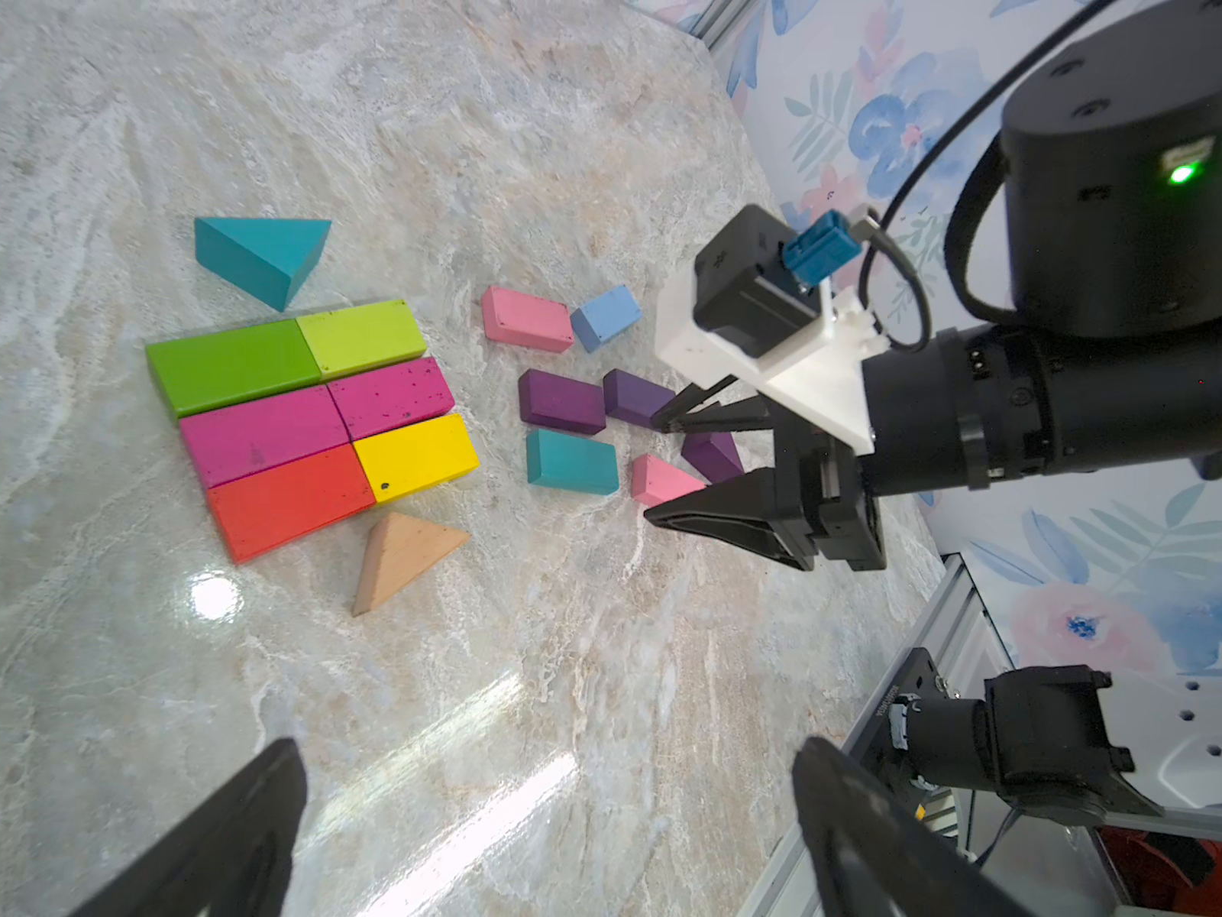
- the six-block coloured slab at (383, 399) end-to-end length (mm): 57
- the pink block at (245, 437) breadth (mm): 28
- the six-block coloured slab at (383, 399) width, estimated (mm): 29
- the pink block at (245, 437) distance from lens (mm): 216
